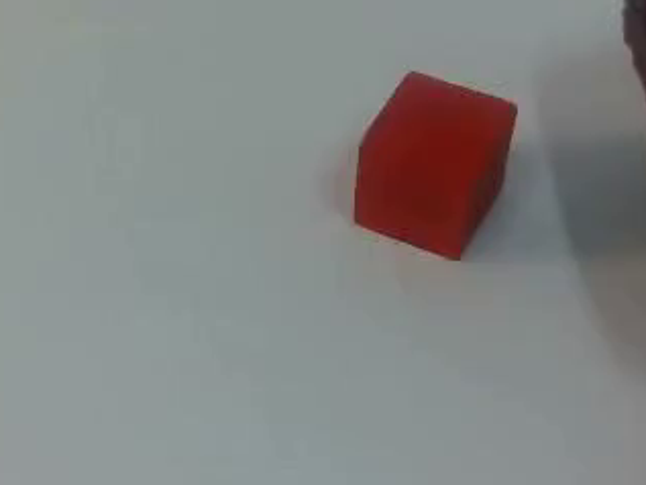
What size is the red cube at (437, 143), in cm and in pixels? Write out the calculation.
Real size ~ 6.9 cm
Edge pixels: (405, 242), (458, 83)
Size in pixels = sqrt((458 - 405)**2 + (242 - 83)**2) = 168 px
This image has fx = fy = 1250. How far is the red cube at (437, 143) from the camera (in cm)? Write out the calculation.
Distance from the camera = focal length * real size / size in pixels = 1250 * 6.9 / 168 = 51.3 cm
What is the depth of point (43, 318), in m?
0.513
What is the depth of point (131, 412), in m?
0.480
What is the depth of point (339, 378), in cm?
48.5
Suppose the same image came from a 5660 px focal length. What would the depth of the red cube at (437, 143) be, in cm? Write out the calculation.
Distance from the camera = focal length * real size / size in pixels = 5660 * 6.9 / 168 = 232.5 cm
